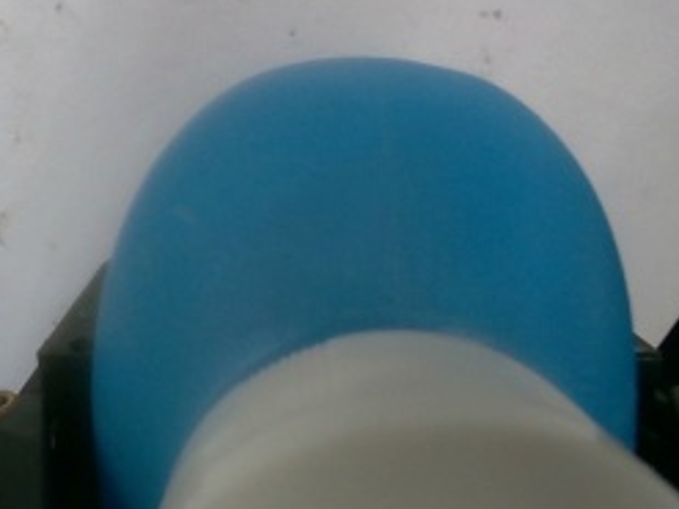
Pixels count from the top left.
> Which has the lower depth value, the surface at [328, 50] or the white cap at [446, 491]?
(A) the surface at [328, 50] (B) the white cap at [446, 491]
(B) the white cap at [446, 491]
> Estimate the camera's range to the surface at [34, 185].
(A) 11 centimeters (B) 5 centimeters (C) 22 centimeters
(C) 22 centimeters
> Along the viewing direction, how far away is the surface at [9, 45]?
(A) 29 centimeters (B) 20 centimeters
(B) 20 centimeters
